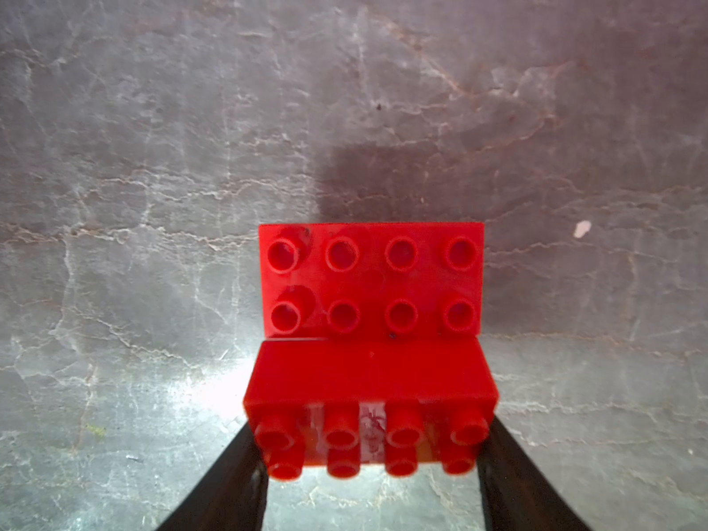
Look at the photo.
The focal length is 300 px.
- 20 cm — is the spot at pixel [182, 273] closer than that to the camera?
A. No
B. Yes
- B. Yes
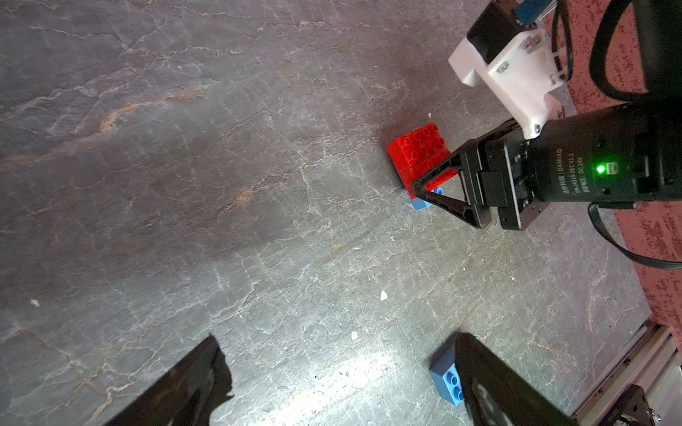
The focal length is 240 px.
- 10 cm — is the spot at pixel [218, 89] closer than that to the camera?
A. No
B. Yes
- A. No
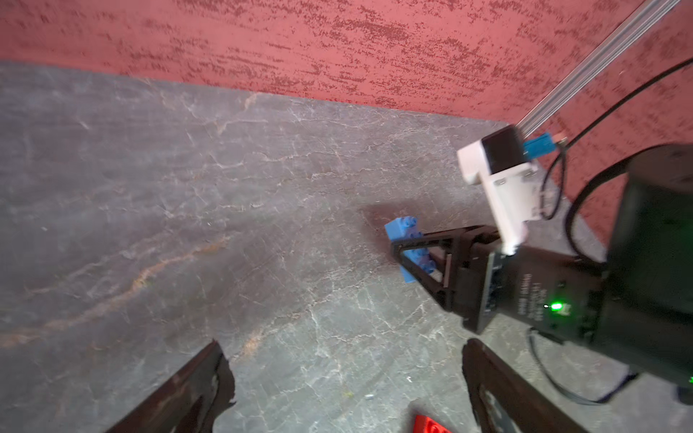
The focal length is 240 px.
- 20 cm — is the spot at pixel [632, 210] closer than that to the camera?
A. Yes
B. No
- A. Yes
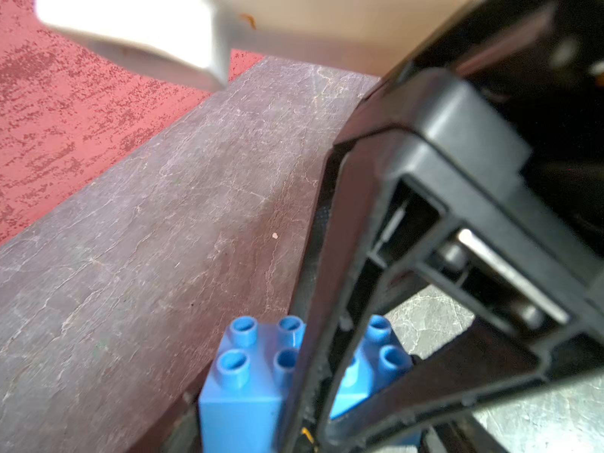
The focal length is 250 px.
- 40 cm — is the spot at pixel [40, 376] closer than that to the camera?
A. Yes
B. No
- A. Yes
